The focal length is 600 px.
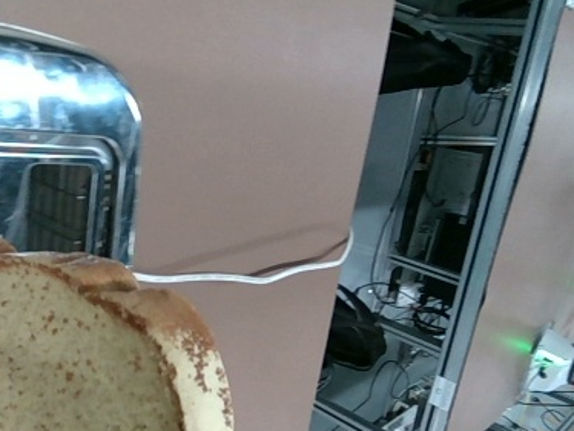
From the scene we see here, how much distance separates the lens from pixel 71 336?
6.59 inches

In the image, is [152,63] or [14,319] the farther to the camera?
[152,63]

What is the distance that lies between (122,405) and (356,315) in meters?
1.508

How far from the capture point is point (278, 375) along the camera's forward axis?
0.804m

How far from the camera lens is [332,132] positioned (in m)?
0.755

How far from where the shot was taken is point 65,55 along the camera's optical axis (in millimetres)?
271

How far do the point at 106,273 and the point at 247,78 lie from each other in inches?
18.66

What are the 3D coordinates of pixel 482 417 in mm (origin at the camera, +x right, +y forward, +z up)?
(549, 1678, -572)

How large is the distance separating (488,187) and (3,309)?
1286mm

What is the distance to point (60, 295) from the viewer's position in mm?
169

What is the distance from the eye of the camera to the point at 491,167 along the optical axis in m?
1.357

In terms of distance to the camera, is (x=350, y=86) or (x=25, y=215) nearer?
(x=25, y=215)

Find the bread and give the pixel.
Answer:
[63, 382]

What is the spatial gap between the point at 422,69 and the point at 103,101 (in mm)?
1276

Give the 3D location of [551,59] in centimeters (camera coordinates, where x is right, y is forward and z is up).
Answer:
(52.7, 128.1, 31.0)

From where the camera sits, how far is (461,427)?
60.84 inches

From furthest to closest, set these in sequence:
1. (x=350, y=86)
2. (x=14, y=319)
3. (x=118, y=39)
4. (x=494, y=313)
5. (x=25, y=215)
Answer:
(x=494, y=313)
(x=350, y=86)
(x=118, y=39)
(x=25, y=215)
(x=14, y=319)

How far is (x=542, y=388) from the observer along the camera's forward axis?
191.0 cm
